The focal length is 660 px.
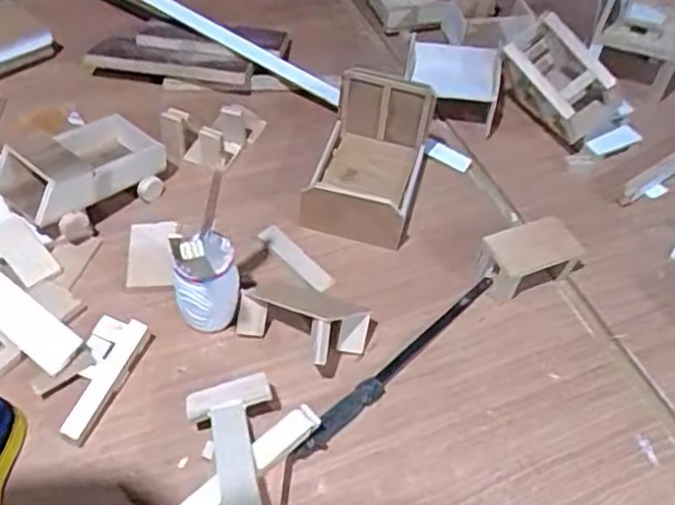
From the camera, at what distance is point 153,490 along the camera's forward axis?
58.8 cm

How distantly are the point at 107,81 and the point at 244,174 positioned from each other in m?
0.249

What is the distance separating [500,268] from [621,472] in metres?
0.238

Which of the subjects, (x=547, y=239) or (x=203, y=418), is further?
(x=547, y=239)

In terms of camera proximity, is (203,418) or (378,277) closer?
(203,418)

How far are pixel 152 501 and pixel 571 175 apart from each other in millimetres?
643

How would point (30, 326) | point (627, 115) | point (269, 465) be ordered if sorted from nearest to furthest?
point (269, 465) → point (30, 326) → point (627, 115)

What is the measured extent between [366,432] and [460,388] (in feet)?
0.367

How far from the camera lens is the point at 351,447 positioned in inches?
24.69

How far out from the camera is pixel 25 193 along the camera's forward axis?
0.719 metres

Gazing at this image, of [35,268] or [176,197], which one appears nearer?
[35,268]

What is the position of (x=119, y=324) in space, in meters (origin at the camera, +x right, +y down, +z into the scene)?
(-0.220, 0.073, 0.671)

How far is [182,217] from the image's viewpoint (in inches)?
29.65

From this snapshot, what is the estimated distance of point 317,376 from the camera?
666 millimetres

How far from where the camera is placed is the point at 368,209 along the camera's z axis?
74.3 centimetres

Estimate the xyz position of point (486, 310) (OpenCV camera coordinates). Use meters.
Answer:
(0.166, 0.065, 0.739)

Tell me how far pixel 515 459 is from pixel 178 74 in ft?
2.116

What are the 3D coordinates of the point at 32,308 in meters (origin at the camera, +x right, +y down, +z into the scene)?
(-0.304, 0.055, 0.662)

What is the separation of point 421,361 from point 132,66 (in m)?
0.573

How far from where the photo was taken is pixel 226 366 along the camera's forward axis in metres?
0.667

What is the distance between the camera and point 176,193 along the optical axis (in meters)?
0.793

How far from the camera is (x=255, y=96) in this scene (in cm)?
93.1

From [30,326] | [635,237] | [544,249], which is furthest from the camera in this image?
[635,237]
